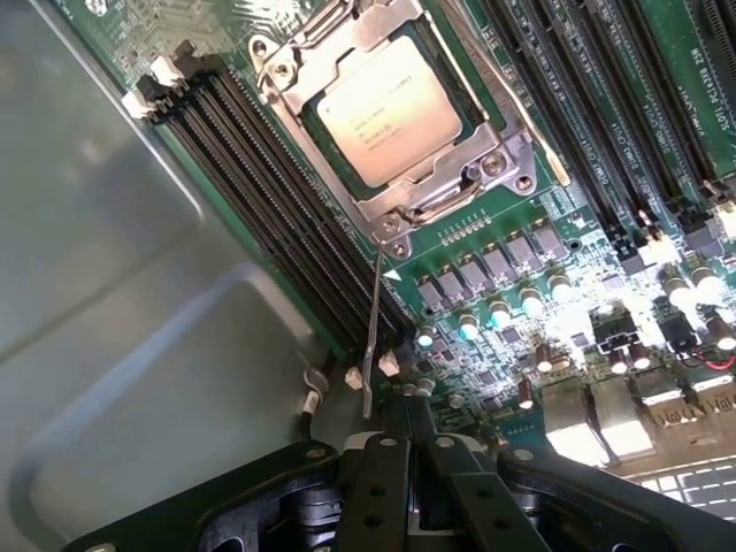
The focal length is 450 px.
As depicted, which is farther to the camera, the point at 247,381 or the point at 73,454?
the point at 247,381

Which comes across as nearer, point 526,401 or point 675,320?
point 675,320

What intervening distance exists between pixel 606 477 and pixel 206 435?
12.7 centimetres

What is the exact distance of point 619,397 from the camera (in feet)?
0.61

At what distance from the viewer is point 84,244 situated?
15.0 centimetres

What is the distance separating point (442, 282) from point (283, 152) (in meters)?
0.08

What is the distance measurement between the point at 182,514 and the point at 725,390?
19.1cm

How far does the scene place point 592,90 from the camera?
144mm

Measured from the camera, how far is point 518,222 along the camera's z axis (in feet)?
0.57

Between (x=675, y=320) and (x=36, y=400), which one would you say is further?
(x=675, y=320)

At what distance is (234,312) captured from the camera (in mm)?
195

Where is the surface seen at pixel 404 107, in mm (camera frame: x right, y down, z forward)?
(13, -60, 157)

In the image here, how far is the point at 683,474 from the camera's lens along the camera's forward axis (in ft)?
0.54

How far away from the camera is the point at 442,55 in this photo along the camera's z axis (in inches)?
5.84

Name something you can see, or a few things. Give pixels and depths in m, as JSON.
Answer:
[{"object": "cpu", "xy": [380, 109], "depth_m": 0.159}, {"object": "board", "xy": [506, 237], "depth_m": 0.176}]

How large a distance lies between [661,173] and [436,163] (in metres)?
0.07

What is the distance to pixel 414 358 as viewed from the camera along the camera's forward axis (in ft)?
0.67

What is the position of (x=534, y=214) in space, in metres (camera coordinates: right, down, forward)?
(0.063, -0.025, 0.170)
